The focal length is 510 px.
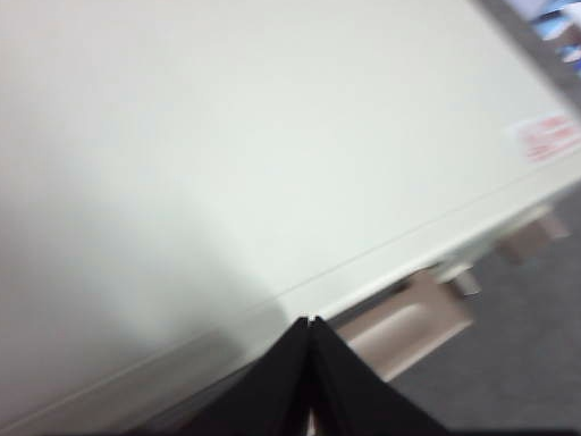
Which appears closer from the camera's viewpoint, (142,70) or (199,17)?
(142,70)

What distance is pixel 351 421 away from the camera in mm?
80

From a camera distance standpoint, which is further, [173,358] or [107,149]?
[107,149]

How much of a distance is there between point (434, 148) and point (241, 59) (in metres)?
0.090

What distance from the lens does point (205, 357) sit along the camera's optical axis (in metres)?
0.145

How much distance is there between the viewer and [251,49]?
0.708 ft

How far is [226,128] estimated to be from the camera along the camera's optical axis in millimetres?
189

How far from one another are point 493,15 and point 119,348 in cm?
78.5

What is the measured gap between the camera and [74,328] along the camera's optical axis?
0.453 feet

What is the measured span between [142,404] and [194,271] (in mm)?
41

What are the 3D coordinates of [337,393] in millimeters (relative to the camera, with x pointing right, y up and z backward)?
(8, -31, -90)

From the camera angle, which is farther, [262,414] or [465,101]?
[465,101]

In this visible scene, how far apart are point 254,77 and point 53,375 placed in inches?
5.13

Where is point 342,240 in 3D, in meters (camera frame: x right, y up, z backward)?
(0.018, -0.008, -0.182)

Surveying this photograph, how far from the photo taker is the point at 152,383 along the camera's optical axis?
5.39 inches

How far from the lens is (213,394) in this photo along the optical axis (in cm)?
14.8

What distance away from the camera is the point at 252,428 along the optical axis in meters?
0.079

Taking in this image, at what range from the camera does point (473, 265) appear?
485 millimetres

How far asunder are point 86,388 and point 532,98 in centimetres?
25.5

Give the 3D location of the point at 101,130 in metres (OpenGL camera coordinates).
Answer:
(-0.062, 0.029, -0.173)

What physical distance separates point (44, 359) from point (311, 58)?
0.158 metres

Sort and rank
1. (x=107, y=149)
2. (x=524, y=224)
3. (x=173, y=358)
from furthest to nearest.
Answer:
(x=524, y=224), (x=107, y=149), (x=173, y=358)

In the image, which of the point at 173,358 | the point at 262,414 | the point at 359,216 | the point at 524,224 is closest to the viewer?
the point at 262,414
